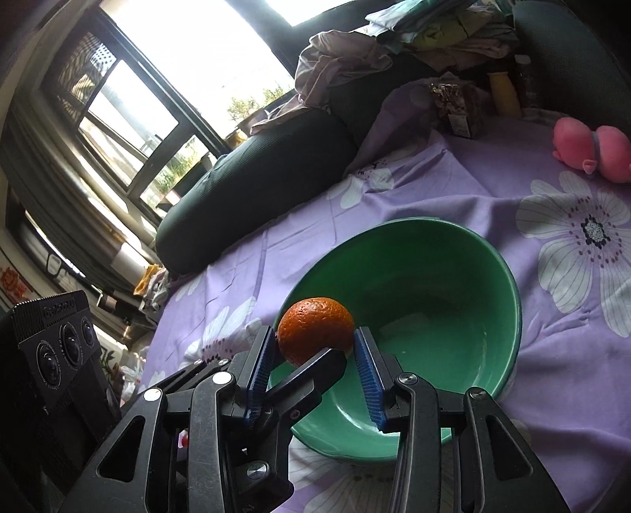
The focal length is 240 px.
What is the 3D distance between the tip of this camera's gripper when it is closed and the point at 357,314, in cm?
12.2

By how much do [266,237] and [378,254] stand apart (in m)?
0.359

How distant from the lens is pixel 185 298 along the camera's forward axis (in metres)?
0.621

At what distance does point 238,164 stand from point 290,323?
1.898ft

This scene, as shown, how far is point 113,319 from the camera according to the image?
1.827 metres

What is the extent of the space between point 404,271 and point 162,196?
1.599 m

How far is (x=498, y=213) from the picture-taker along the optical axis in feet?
0.689

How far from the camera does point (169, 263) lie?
2.425 feet

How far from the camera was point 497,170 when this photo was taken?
27.1cm

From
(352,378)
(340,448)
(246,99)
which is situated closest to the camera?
(340,448)

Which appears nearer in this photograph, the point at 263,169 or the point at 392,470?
the point at 392,470

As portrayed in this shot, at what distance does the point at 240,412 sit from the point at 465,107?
1.694ft

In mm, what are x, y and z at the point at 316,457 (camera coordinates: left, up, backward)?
(-2, -151, -155)

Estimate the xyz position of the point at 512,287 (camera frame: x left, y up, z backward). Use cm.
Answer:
(-12.1, -1.0, -11.3)

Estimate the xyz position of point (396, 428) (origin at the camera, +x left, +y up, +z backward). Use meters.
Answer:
(-0.027, -0.051, -0.064)

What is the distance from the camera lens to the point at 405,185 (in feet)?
1.176

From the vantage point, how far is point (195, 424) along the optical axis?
0.172ft

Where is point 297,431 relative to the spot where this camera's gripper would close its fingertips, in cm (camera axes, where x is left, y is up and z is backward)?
(1.3, -7.8, -1.8)

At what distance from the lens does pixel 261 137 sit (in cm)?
56.1

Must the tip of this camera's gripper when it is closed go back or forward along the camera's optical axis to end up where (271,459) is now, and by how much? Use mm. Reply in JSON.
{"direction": "back", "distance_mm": 70}

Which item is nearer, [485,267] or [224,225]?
[485,267]

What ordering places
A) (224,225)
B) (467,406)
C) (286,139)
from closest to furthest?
(467,406)
(286,139)
(224,225)

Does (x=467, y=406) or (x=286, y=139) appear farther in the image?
(x=286, y=139)

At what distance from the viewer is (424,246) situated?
20.1 cm

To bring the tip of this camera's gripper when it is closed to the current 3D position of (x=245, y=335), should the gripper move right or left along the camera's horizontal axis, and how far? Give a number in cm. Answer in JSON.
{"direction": "left", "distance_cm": 9.9}

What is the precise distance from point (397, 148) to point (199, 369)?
0.526 metres

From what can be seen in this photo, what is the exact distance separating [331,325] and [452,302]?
13.9 cm
